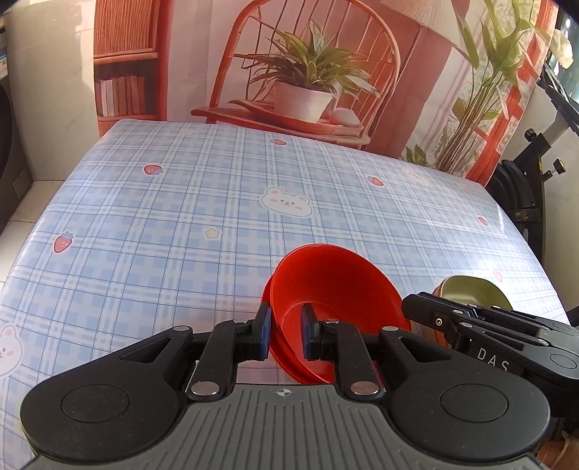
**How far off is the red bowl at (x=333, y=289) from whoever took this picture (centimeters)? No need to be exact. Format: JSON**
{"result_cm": 22}

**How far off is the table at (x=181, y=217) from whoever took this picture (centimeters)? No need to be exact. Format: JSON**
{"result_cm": 29}

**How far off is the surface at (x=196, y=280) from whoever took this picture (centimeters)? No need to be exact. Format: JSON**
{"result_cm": 24}

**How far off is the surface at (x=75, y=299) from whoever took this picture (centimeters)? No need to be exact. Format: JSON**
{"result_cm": 19}

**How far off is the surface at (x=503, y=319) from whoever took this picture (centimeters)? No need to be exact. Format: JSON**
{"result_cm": 15}

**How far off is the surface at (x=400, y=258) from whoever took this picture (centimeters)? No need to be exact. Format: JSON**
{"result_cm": 33}

